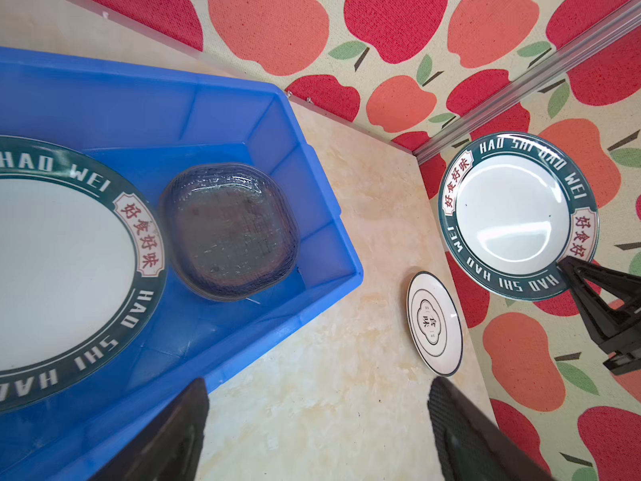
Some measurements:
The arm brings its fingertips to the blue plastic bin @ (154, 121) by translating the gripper 16.2 cm left, 6.3 cm up and 22.6 cm forward.
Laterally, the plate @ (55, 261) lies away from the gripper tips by 19.9 cm left.
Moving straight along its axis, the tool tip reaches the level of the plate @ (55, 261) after 11.4 cm.
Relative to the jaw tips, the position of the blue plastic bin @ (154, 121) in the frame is higher.
